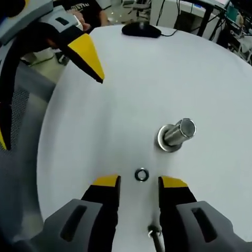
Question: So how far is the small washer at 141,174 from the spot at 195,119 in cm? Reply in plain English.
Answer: I'd say 11.9 cm.

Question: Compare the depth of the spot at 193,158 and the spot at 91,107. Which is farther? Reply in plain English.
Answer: Looks like the spot at 91,107.

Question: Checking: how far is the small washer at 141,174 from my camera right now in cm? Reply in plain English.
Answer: 13.7 cm or so.

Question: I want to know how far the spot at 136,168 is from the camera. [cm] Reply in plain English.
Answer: 14.0 cm, roughly.

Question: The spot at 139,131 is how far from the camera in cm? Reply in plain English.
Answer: Roughly 15.5 cm.

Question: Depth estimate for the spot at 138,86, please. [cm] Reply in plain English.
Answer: It's about 17.8 cm away.

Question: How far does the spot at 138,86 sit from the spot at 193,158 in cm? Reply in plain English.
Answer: My estimate is 14.2 cm.

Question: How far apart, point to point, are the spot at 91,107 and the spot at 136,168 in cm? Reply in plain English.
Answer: About 11.7 cm apart.

